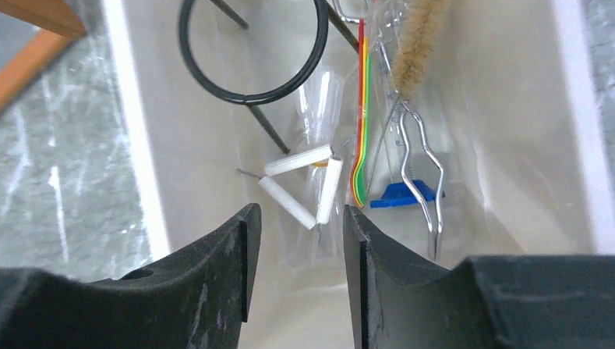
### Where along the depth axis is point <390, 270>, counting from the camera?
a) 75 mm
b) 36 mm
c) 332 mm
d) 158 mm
a

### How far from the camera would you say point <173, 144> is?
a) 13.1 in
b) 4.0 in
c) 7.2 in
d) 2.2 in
c

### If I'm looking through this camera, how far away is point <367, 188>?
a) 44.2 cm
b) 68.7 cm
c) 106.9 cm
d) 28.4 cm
d

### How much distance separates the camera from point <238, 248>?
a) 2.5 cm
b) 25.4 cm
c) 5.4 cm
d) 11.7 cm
d

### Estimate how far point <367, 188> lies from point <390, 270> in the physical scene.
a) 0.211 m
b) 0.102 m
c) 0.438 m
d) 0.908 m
a

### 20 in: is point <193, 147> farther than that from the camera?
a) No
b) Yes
a

